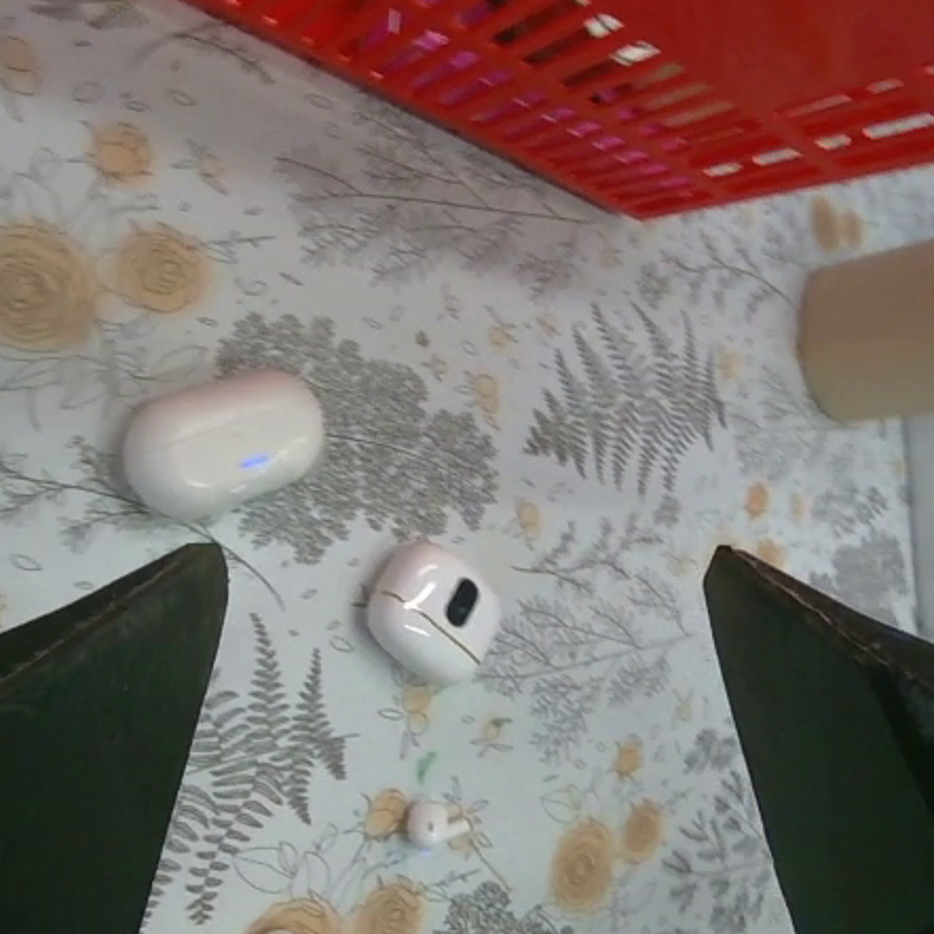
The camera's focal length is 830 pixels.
The oval charging case seen at column 220, row 444 has a depth from the camera of 10.1 inches.
Centering the tool tip on the rounder case seen at column 430, row 609 calls for a sideways translation of 0.6 inches to the left.
The arm's lateral step to align the jaws with the oval charging case seen at column 220, row 444 is 3.0 inches to the left.
